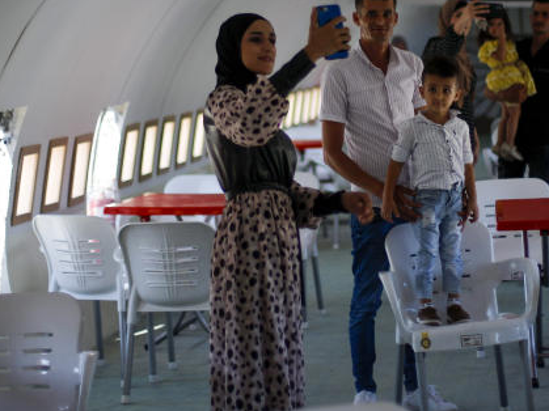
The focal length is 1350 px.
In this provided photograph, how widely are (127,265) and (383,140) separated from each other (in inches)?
107

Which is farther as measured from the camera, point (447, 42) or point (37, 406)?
point (447, 42)

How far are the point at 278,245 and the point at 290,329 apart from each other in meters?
0.35

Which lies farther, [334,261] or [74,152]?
[334,261]

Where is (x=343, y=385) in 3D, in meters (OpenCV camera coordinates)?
(0.47, 1.21, 9.19)

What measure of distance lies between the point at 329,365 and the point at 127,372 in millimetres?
1604

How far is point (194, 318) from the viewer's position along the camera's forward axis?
36.1 feet

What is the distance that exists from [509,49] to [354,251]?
11.3ft

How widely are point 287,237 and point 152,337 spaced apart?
13.3 feet

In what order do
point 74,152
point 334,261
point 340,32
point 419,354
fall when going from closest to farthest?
point 340,32, point 419,354, point 74,152, point 334,261

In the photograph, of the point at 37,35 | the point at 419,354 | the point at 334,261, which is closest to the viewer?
the point at 419,354

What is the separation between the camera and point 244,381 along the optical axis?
5578mm

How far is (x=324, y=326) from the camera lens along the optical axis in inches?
451

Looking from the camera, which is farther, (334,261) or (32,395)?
(334,261)

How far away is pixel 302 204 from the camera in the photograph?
5766mm

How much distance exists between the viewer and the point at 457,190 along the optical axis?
23.5 ft

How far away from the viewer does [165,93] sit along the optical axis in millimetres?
15757

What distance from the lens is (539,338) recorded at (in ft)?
30.4

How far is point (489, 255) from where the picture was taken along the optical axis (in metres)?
7.54

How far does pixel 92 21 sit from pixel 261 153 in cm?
659

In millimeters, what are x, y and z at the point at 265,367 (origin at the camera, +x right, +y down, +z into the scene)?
(-36, 663, 5614)

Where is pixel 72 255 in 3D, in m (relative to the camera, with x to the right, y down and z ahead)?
(-1.44, 0.36, 9.82)

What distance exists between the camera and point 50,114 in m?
11.9
